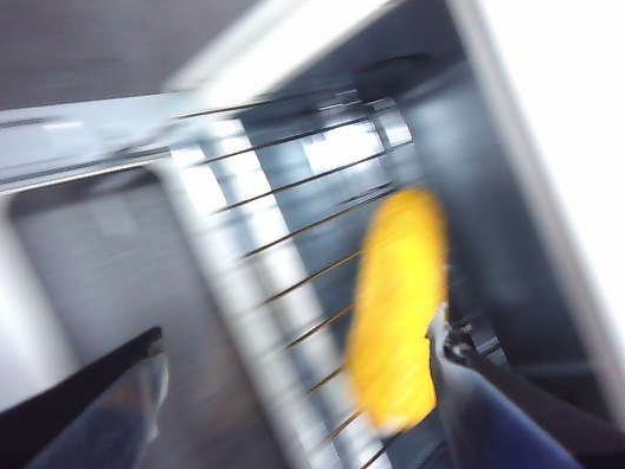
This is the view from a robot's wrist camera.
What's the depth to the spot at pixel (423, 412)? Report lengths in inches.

about 10.0 inches

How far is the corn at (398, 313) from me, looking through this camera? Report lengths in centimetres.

about 25.8 centimetres

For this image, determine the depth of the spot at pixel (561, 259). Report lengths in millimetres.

about 197 millimetres

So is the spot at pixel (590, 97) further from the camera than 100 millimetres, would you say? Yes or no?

yes

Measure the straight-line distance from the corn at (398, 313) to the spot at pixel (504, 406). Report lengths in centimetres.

about 16.1 centimetres

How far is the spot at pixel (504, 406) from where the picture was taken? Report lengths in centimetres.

about 9.8 centimetres

